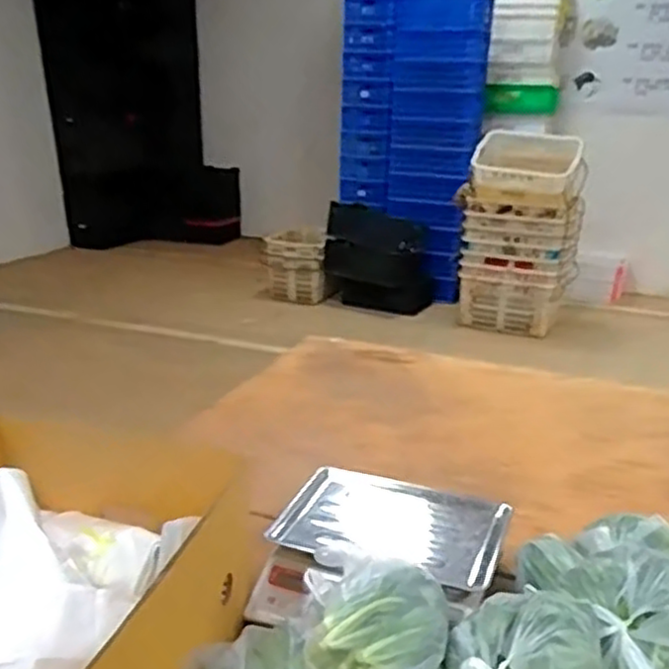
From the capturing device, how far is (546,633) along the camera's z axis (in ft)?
2.38

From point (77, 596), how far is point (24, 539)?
95 millimetres

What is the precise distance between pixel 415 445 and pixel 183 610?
94.2cm

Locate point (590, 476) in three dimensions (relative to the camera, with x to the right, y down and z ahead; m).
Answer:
(0.539, 0.312, 1.468)

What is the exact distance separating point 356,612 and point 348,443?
82.2 centimetres

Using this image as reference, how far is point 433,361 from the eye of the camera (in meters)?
2.10

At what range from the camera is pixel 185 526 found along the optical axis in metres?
0.75

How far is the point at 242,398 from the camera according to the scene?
71.19 inches

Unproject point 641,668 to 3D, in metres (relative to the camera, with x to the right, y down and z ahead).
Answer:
(0.349, 0.380, 0.743)

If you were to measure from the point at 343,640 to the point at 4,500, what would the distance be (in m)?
0.44

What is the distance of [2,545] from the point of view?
80.3 cm

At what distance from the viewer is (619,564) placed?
0.85 meters

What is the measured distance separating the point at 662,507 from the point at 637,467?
14.9 cm

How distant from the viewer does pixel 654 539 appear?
1.03m

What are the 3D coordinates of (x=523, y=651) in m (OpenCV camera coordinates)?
(0.207, 0.349, 0.723)

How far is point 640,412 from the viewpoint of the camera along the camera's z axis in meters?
1.79

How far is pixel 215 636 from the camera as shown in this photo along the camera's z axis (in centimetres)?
83.2
